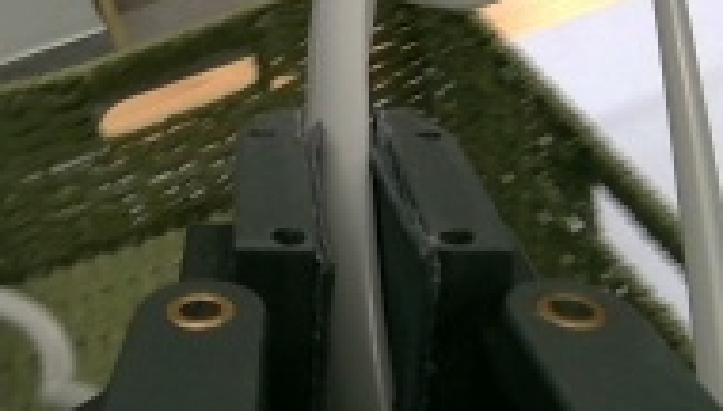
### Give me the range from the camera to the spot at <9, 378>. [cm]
37.2 cm

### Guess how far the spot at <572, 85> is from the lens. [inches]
19.2 in

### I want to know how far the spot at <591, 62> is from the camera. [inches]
19.7 in

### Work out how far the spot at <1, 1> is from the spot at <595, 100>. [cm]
117.6 cm

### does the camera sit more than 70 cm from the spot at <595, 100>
No

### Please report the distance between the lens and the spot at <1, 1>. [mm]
1337 mm

